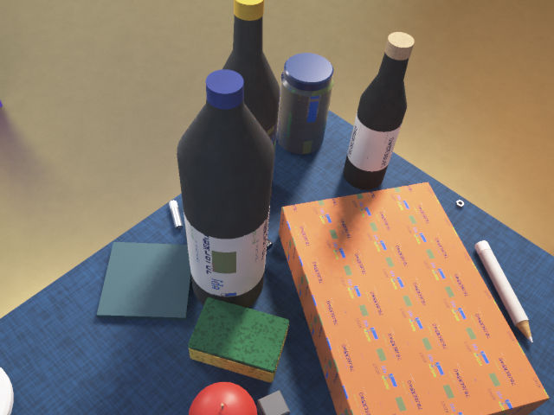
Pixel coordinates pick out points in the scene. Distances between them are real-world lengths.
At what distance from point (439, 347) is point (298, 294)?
17.9 centimetres

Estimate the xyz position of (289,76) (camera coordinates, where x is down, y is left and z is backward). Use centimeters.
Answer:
(-17.3, -1.7, -71.7)

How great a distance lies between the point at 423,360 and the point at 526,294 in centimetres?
21.4

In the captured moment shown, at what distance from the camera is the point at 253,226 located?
527mm

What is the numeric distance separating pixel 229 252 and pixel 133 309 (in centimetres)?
16.7

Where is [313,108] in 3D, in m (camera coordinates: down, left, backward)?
(-0.135, -0.050, -0.741)

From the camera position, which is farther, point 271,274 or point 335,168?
point 335,168

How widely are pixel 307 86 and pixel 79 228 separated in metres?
1.248

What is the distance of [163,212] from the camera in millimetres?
734

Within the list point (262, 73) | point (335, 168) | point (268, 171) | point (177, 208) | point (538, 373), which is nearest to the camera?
point (268, 171)

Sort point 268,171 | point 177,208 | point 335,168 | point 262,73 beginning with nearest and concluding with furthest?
point 268,171, point 262,73, point 177,208, point 335,168

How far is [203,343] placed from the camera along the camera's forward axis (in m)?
0.585

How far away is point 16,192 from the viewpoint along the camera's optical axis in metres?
1.812

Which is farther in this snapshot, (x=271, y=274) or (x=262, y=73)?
(x=271, y=274)

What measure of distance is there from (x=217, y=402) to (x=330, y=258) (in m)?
0.208

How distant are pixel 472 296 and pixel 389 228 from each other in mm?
123

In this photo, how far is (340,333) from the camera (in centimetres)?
57.7

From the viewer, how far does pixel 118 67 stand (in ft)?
7.356

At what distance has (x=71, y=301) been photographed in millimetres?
645

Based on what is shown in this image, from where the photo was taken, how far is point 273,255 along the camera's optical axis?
2.305 ft

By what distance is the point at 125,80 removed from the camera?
86.42 inches

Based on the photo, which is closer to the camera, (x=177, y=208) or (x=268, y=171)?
(x=268, y=171)

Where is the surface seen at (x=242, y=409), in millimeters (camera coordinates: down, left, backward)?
(194, 33, -522)
